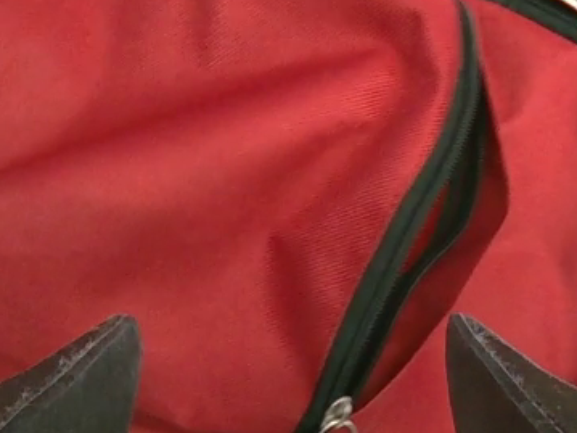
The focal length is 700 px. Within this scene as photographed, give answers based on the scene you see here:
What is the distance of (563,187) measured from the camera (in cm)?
35.3

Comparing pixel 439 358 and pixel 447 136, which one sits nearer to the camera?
pixel 447 136

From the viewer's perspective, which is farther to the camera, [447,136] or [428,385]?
[428,385]

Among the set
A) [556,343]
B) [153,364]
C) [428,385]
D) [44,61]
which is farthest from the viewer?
[556,343]

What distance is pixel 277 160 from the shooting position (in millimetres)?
212

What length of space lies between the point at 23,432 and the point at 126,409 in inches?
1.87

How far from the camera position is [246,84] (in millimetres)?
224

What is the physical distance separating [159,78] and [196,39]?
18 millimetres

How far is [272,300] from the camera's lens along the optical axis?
217 mm

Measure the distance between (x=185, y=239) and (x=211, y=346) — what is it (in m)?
0.034

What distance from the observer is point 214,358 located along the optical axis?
0.210m

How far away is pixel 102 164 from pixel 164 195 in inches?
0.74

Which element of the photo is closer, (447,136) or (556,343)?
(447,136)

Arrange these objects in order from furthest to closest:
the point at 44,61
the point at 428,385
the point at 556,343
the point at 556,343
the point at 428,385
the point at 44,61

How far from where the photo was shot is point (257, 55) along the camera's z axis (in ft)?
0.748

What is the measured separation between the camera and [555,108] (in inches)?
13.65

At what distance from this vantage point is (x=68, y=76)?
234 mm

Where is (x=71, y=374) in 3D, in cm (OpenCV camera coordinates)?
(-3.3, 2.4, 10.8)

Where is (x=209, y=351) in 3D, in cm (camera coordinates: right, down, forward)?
(-2.4, 4.1, 21.0)

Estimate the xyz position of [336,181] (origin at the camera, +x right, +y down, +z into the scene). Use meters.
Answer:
(0.015, -0.011, 0.219)

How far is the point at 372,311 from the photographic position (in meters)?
0.212

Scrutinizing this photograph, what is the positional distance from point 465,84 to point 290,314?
94 mm

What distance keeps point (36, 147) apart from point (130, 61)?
4.2cm
